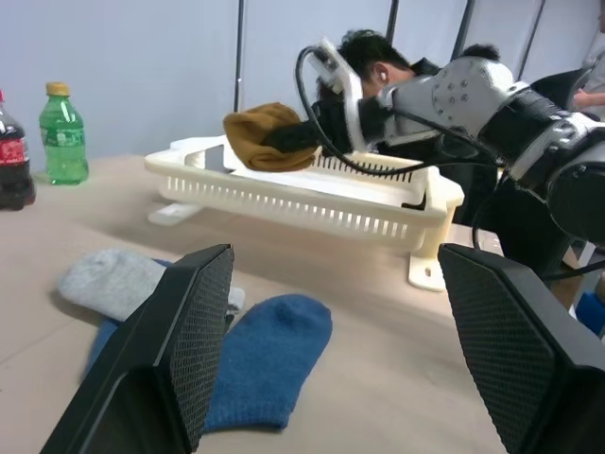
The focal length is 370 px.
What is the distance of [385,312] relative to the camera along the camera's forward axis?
1.195 feet

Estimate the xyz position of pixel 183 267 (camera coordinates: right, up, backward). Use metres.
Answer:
(-0.025, -0.008, -0.079)

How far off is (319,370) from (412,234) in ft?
0.517

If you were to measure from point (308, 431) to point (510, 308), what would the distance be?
20.2 centimetres

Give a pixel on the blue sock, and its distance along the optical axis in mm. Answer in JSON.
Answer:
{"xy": [265, 355], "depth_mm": 281}

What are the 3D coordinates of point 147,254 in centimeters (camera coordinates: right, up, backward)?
(-17.7, -2.8, -42.3)

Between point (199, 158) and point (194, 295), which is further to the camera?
point (199, 158)

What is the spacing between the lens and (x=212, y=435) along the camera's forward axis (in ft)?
0.735

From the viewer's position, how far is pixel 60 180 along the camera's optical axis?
1.933ft

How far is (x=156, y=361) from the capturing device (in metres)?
0.058

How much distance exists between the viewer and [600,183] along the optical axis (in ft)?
0.834

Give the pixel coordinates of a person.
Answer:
(378, 58)

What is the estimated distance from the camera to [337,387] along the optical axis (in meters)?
0.269

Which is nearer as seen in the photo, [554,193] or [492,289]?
[492,289]

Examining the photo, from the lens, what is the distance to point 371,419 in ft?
0.807

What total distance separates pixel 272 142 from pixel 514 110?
9.24 inches

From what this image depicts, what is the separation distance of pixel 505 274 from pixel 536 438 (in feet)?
0.096

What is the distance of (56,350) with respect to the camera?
0.899 feet

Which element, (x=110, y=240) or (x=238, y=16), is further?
(x=238, y=16)
